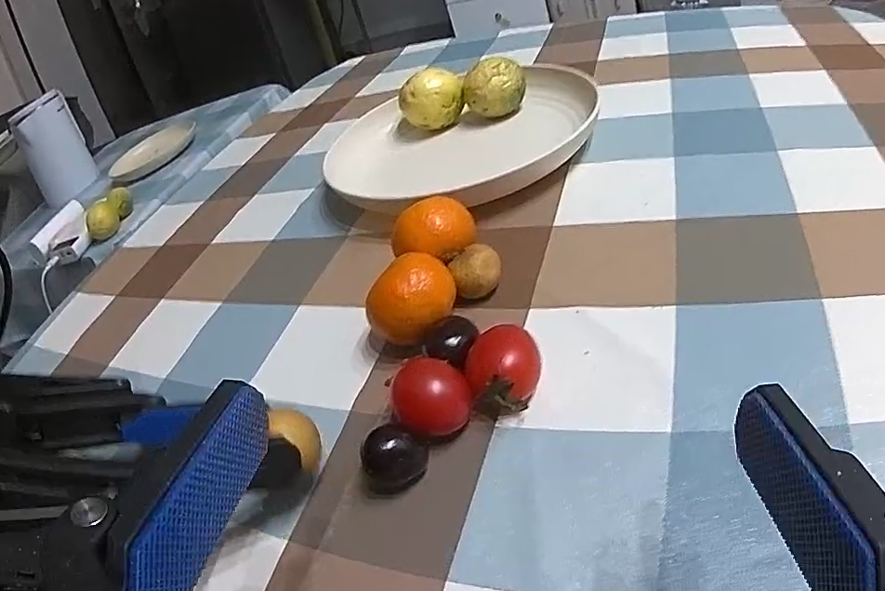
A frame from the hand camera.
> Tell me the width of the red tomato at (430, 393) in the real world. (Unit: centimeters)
I'd put it at 2.9 centimeters.
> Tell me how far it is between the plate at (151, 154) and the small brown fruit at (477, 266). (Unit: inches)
I get 36.2 inches.
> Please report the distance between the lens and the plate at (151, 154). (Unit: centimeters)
90.6 centimeters or so.
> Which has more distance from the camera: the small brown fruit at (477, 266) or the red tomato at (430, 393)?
The small brown fruit, by depth.
